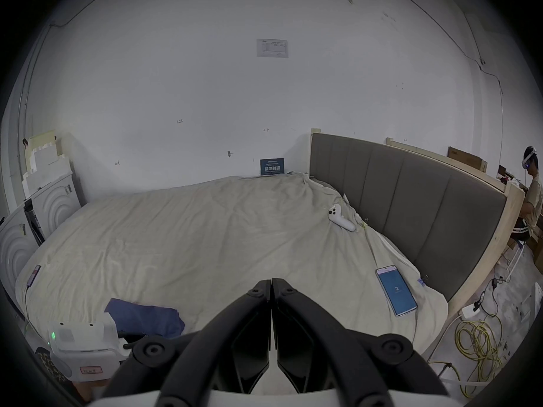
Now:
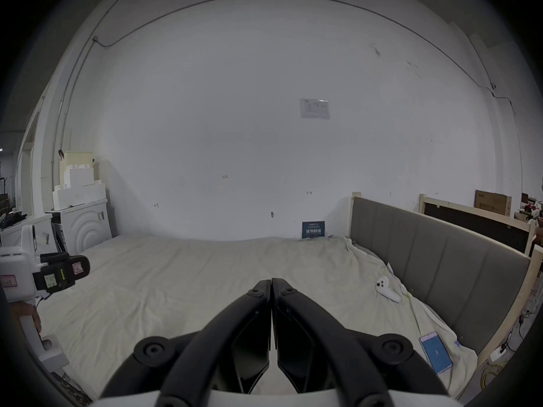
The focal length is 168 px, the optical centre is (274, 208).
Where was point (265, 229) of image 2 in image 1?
[223, 169]
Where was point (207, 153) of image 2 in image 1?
[161, 101]
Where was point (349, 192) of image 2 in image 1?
[308, 129]
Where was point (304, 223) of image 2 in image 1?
[262, 161]
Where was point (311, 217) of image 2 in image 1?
[270, 155]
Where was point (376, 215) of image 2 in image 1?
[332, 147]
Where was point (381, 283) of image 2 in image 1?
[333, 211]
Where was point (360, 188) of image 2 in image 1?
[320, 125]
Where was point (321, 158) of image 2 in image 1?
[277, 95]
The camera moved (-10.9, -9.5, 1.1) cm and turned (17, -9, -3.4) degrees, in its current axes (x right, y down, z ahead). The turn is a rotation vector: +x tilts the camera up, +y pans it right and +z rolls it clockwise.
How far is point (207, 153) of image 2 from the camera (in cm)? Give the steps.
Match in image 1: (161, 101)
Lens distortion: too large to triangulate
Depth: about 113.7 cm
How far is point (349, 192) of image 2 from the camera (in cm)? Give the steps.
Match in image 1: (308, 129)
Lens distortion: too large to triangulate
Depth: about 121.7 cm
